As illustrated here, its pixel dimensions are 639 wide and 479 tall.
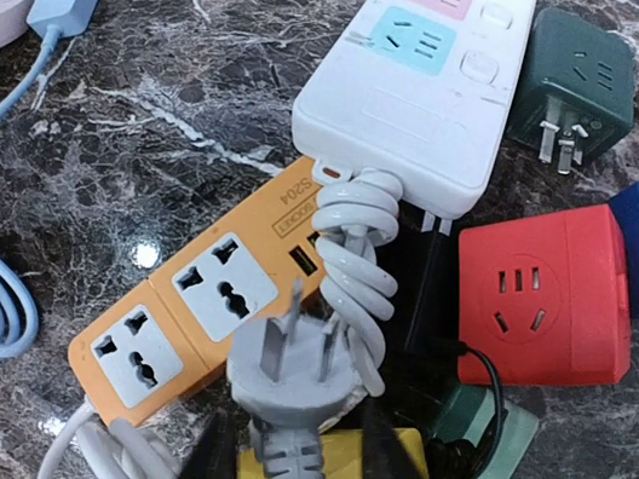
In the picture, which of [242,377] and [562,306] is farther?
[562,306]

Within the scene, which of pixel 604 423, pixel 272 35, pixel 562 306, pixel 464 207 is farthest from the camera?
pixel 272 35

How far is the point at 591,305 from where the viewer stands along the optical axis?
111 millimetres

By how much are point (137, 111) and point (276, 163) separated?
0.094m

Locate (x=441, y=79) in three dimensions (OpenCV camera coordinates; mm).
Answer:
(49, -63, 152)

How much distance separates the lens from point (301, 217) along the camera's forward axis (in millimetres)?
168

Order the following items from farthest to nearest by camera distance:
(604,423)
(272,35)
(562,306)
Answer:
(272,35) > (604,423) > (562,306)

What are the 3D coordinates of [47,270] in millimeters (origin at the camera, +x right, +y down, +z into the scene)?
(-153, 19, 200)

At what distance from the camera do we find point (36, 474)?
0.172 m

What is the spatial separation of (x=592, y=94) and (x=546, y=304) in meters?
0.103

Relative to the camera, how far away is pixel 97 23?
242mm

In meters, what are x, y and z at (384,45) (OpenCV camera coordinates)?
(0.027, -0.080, 0.158)

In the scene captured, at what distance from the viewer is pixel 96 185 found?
211mm

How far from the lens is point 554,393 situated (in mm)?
175

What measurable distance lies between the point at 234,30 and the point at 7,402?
0.869 ft

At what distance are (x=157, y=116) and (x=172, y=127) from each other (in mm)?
13

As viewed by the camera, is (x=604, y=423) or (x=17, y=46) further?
(x=17, y=46)

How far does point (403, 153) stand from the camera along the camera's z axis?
143 millimetres

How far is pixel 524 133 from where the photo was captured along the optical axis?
19.0cm

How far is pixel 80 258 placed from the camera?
0.201 metres

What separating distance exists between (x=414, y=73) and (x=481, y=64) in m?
0.032

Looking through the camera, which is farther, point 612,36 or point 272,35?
point 272,35

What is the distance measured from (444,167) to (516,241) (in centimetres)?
3.7
